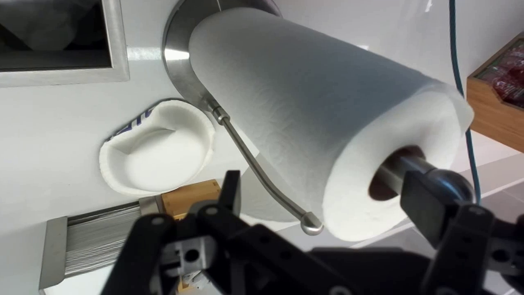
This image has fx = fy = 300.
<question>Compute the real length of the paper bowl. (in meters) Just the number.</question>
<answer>0.158</answer>
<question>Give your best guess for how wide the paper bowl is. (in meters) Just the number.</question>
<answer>0.111</answer>
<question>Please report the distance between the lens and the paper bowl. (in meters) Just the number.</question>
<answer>0.388</answer>
